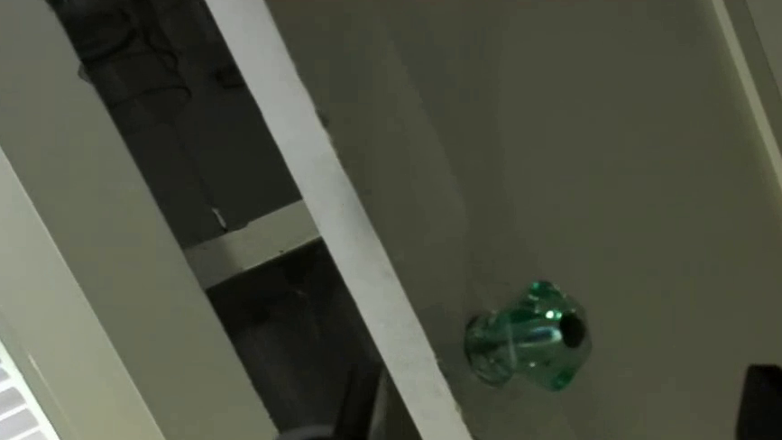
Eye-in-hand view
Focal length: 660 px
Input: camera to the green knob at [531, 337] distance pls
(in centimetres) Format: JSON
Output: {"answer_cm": 17.1}
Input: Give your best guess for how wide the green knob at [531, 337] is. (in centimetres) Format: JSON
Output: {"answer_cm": 3.4}
